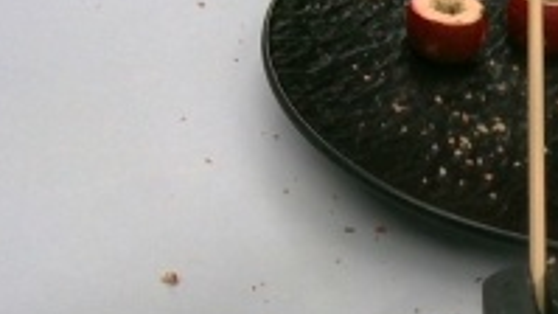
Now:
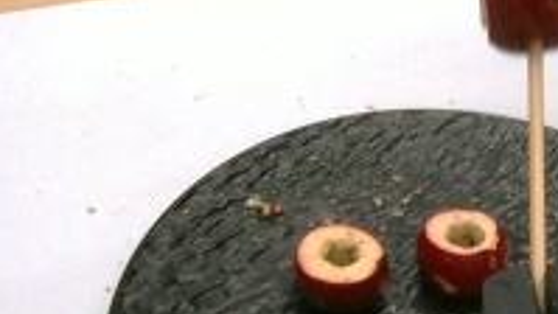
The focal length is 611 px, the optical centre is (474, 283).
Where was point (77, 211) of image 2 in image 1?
[189, 5]
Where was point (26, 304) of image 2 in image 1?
[169, 69]
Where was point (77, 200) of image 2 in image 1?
out of view
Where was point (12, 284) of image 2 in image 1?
[152, 56]
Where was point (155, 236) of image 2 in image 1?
out of view
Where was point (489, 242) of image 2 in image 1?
out of view
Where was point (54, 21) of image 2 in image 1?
out of view
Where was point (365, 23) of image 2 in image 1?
out of view
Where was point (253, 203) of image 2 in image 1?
out of view
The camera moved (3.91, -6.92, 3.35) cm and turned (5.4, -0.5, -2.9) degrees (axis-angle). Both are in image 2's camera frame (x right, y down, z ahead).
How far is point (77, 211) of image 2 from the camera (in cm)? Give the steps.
In image 1: (189, 5)
Lens distortion: small
Corrected for the turn = (189, 5) rotated by (-5.4, 0.5, 2.9) degrees = (218, 60)
Disparity in y = 60 - 211 = -151 px
Pixels from centre = 60 - 283 = -223 px
Depth = (focal length * move down - pixels from centre * move ahead) / disparity = (611 * (-6.92) - (-223) * 3.35) / (-151) = (-4228.12 - (-747.05)) / (-151) = -3481.07 / (-151) = 23.1 cm
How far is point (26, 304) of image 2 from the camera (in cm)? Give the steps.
In image 1: (169, 69)
Lens distortion: small
Corrected for the turn = (169, 69) rotated by (-5.4, 0.5, 2.9) degrees = (194, 118)
Disparity in y = 118 - 304 = -186 px
Pixels from centre = 118 - 283 = -165 px
Depth = (focal length * move down - pixels from centre * move ahead) / disparity = (611 * (-6.92) - (-165) * 3.35) / (-186) = (-4228.12 - (-552.75)) / (-186) = -3675.37 / (-186) = 19.8 cm
